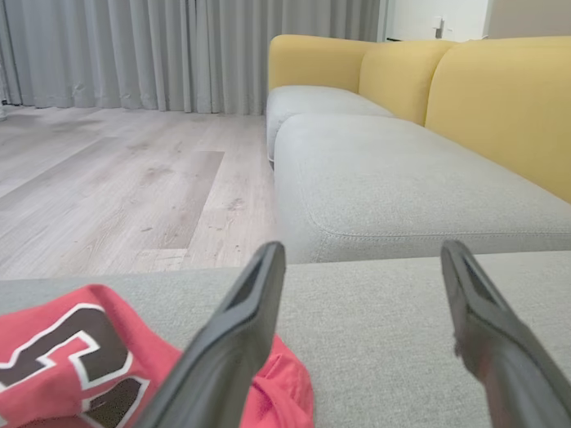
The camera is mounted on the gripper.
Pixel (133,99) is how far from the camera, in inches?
approximately 140.2 inches
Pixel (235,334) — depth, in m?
approximately 0.074 meters
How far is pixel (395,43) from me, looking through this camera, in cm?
approximately 210.2 centimeters
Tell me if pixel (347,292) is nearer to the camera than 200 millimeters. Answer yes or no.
no
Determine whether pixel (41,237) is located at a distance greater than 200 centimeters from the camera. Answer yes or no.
no
